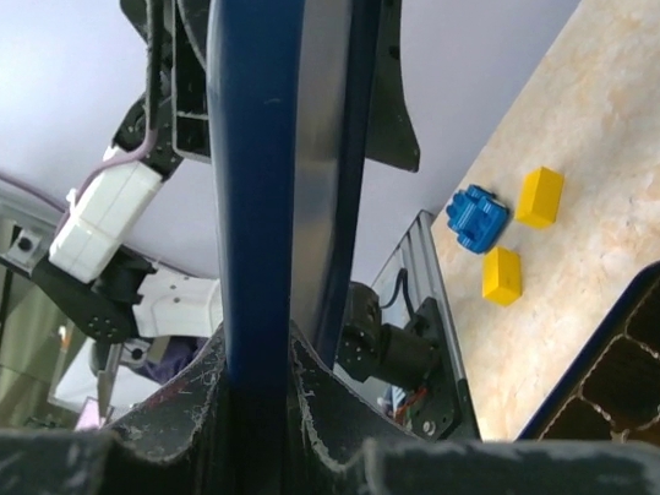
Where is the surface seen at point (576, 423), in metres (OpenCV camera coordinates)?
(0.142, 0.102, 0.320)

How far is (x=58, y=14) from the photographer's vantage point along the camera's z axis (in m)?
0.72

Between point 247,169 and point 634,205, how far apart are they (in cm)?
41.6

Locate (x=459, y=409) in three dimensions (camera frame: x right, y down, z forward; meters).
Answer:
(0.122, 0.155, 0.516)

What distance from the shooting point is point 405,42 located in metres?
0.71

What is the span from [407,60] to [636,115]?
0.34m

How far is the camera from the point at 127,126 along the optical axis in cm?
41.8

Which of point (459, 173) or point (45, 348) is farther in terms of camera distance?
point (45, 348)

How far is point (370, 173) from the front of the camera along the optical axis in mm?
823

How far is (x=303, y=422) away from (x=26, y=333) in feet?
15.89

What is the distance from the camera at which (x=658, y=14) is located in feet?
1.61

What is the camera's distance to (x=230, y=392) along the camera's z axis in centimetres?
9.5

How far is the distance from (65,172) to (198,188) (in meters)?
0.24

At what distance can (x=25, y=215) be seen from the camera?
2.850ft

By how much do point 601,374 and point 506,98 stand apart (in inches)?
20.46

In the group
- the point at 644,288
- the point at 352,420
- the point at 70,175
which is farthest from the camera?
the point at 70,175

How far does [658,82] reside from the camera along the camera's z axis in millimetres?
452

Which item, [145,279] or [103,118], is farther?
[103,118]

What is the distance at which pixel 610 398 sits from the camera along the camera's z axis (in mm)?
310

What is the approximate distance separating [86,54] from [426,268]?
582 millimetres

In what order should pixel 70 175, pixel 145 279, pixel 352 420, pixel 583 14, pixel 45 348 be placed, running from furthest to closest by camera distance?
pixel 45 348, pixel 70 175, pixel 583 14, pixel 145 279, pixel 352 420

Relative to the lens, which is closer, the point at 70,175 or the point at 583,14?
the point at 583,14

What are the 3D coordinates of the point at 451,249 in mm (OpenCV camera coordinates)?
(152, 3, 695)
